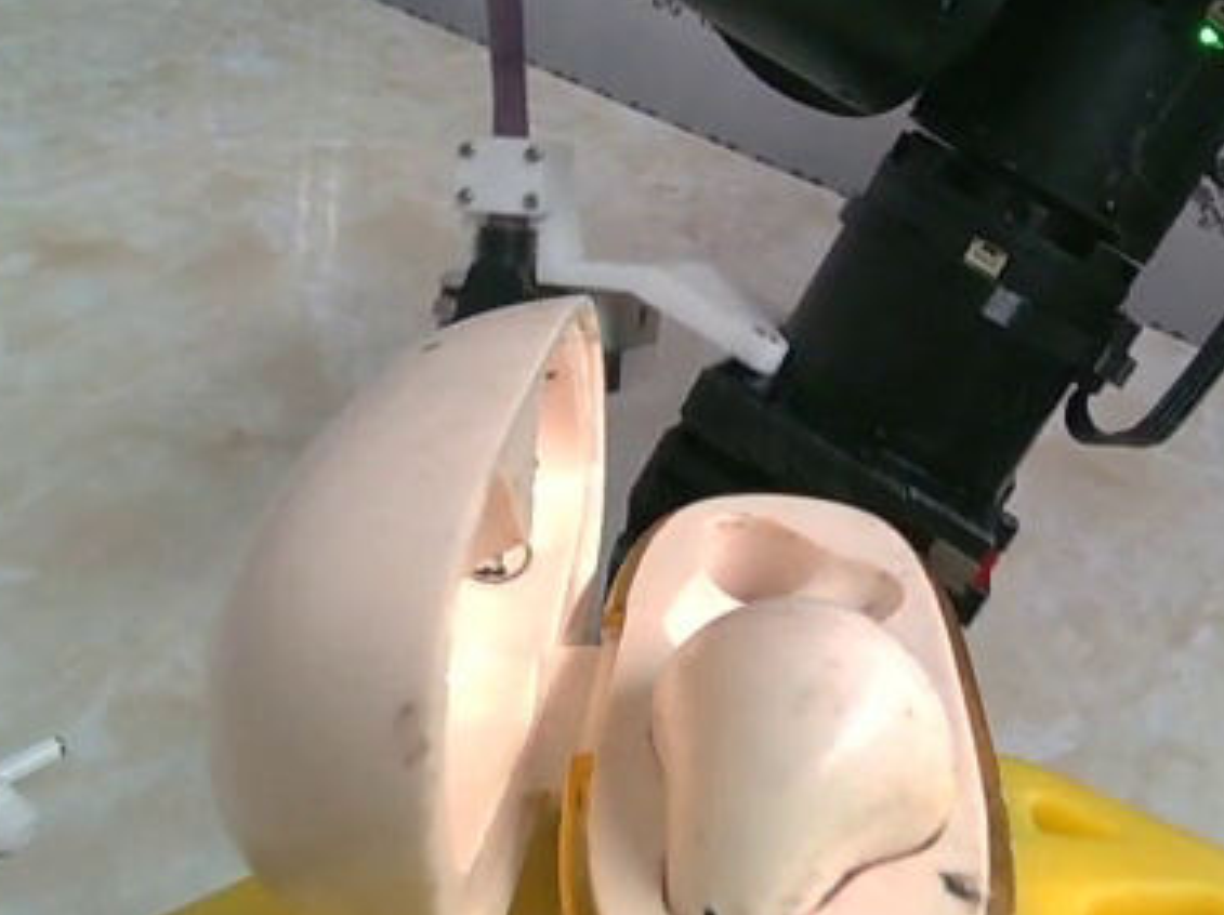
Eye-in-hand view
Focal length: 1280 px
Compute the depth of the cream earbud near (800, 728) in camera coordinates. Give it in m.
0.059 m, roughly.
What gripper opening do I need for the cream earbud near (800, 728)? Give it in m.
Something like 0.014 m.
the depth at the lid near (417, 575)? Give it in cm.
About 6.0 cm.
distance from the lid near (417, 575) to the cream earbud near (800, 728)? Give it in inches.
About 0.8 in, straight-line.
